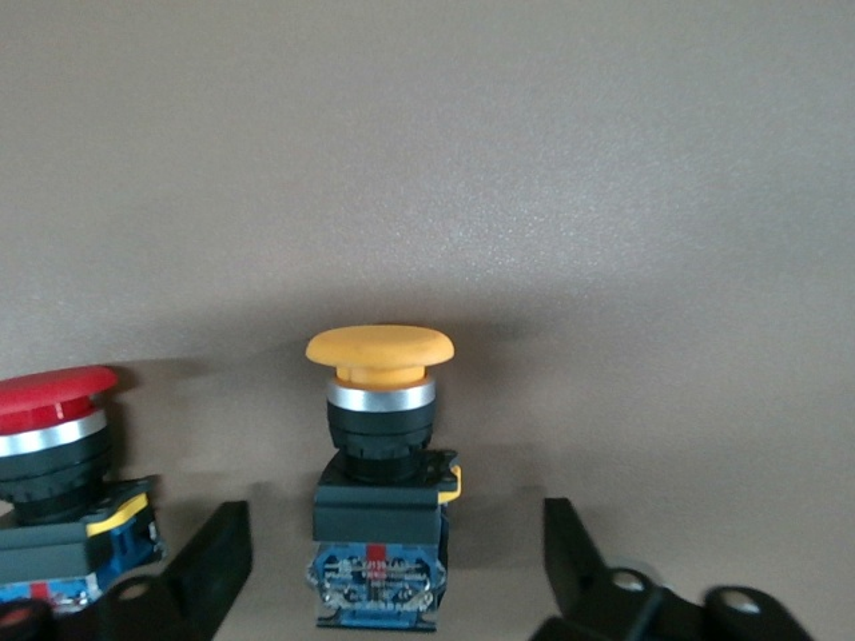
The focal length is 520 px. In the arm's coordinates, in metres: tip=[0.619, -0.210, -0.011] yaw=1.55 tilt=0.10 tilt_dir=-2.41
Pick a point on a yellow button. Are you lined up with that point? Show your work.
Yellow button: at (381, 461)
Where the gripper would land: (396, 510)
Error right in the image ≈ -0.001 m
Error up in the image ≈ 0.023 m
Image right, in the arm's axes = (cos(yaw), sin(yaw)) = (cos(1.55), sin(1.55)) = (0.021, 1.000)
Image up, in the arm's axes = (-sin(yaw), cos(yaw)) = (-1.000, 0.021)
Move = error right × image right + error up × image up = -0.001 × (0.021, 1.000) + 0.023 × (-1.000, 0.021) = (-0.023, -0.001) m
Target = tip + move = (0.619, -0.210) + (-0.023, -0.001) = (0.596, -0.211) m
Distance to move = √((-0.023)² + (-0.001)²) = 0.023 m
Lined up (within 0.02 m)? 0.023 ≥ 0.02, so no
